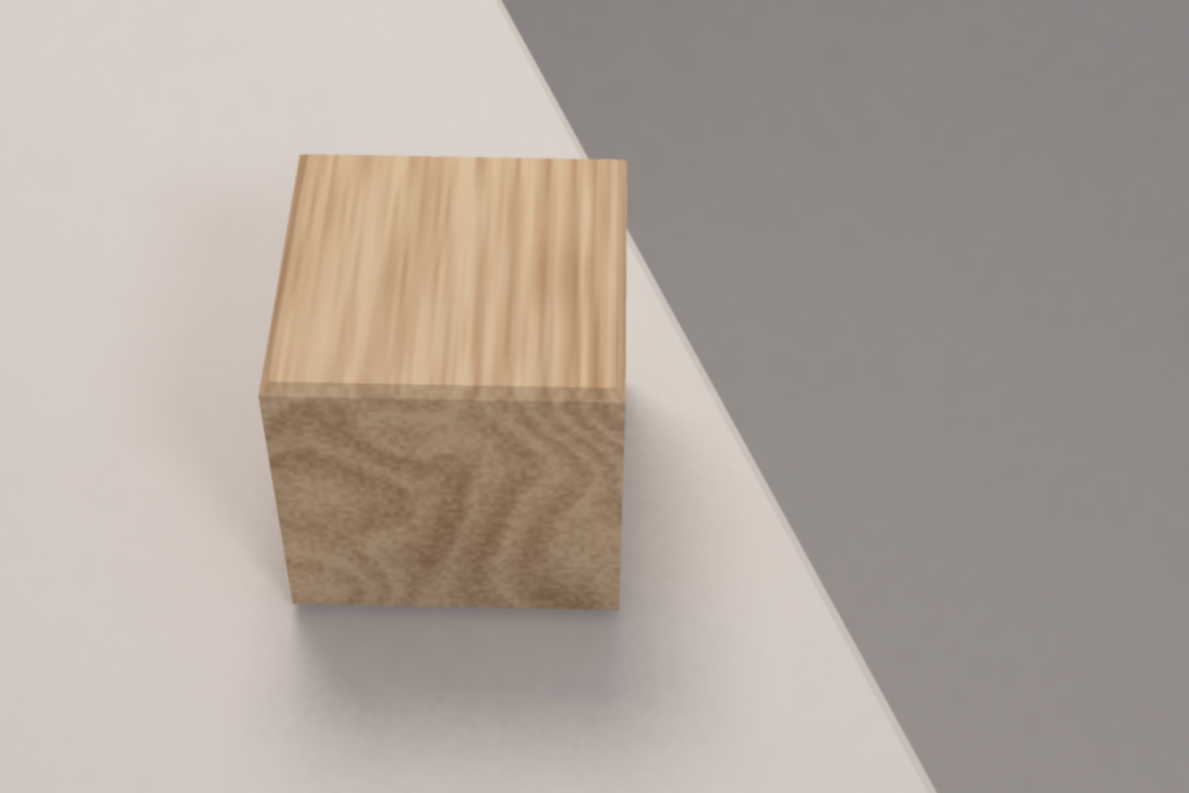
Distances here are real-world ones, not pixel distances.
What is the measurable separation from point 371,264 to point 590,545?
51mm

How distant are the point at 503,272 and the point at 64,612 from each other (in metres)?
0.085

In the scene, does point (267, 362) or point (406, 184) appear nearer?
point (267, 362)

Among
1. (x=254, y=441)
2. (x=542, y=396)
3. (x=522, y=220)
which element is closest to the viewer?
(x=542, y=396)

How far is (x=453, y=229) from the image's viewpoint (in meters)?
0.289

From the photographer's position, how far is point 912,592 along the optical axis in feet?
4.835

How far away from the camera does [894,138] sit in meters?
1.816

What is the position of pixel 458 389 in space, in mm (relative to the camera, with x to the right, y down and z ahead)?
(-18, -1, 269)

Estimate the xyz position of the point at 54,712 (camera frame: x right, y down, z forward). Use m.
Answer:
(-0.077, 0.045, 0.291)

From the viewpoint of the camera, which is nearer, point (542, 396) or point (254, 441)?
point (542, 396)

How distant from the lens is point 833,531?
4.959ft

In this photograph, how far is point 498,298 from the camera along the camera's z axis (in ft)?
0.918

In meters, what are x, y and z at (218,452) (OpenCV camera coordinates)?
(-0.060, 0.009, 0.325)

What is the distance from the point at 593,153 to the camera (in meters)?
1.798

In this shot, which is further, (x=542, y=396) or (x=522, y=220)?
(x=522, y=220)

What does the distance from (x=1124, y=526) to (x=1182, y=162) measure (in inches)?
17.08

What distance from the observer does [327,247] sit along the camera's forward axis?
28.6 cm

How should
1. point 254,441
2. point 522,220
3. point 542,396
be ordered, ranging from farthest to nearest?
point 254,441 → point 522,220 → point 542,396

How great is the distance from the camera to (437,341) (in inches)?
10.79

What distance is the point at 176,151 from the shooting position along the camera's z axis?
0.374 meters

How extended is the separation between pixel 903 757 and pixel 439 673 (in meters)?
0.068

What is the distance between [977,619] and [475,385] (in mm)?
1235
